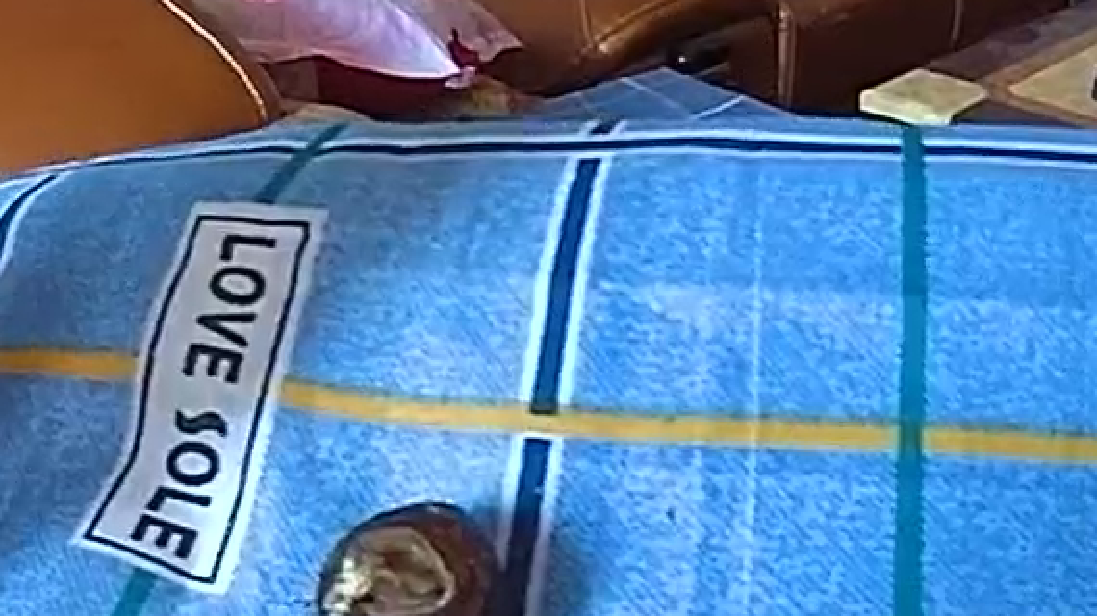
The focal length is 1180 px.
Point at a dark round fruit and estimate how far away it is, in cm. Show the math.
Position in the image: (414, 599)
Edge pixels: (316, 602), (499, 593)
Span in pixels = √((499 − 316)² + (602 − 593)²) = 183 px
Physical span ≈ 3.4 cm
Depth = focal length × physical span / span in pixels = 1180 × 3.4 / 183 = 21.9 cm
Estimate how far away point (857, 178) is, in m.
0.27
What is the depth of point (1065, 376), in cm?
24.5
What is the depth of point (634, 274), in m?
0.27
